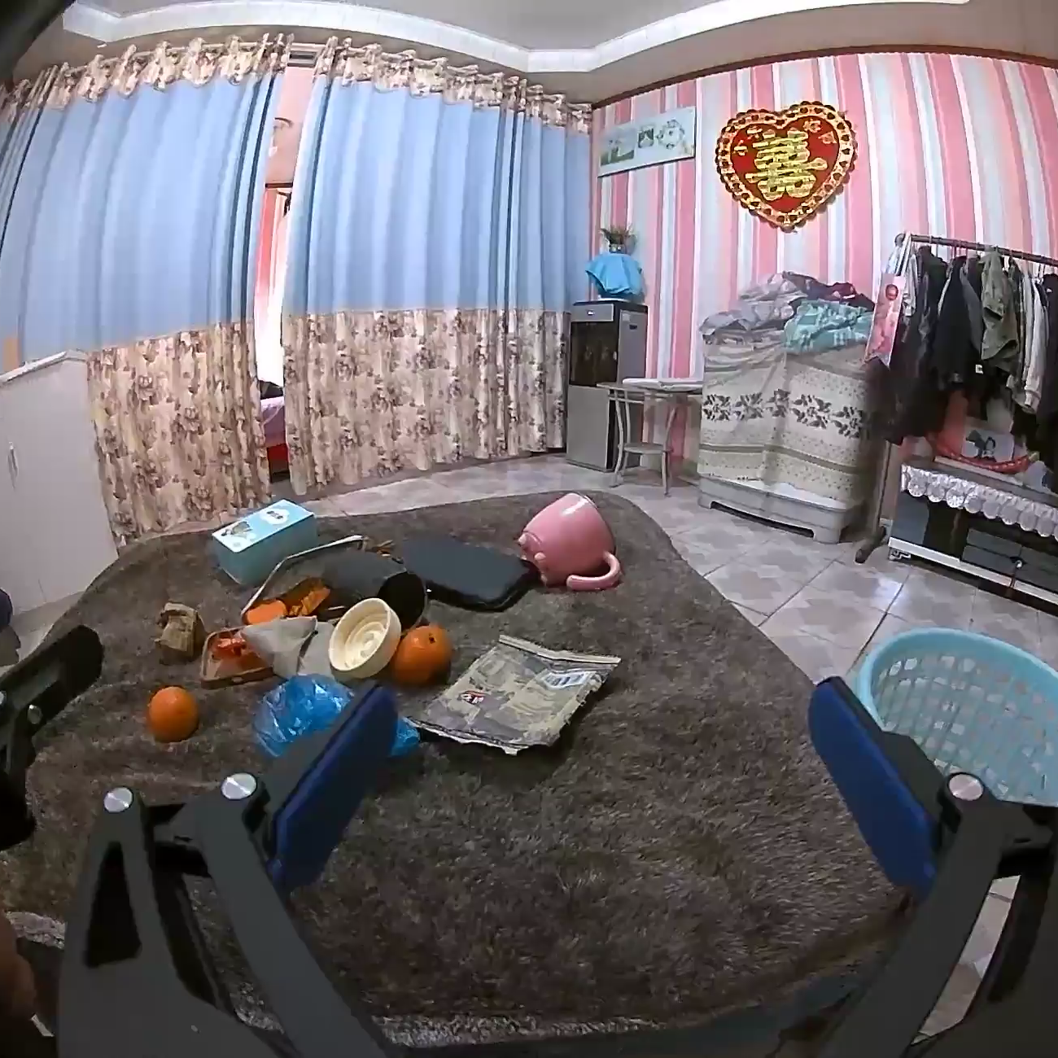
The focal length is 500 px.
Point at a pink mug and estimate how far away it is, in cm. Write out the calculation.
Location: (568, 538)
Edges: (538, 568), (609, 529)
Size in pixels = √((609 − 538)² + (568 − 529)²) = 81 px
Real size ≈ 7.6 cm
Depth = focal length × real size / size in pixels = 500 × 7.6 / 81 = 46.9 cm
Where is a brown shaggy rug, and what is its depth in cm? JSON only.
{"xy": [672, 865], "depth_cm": 20.6}
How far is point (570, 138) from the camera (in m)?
2.611
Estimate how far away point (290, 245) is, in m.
1.777
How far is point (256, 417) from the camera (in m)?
1.931
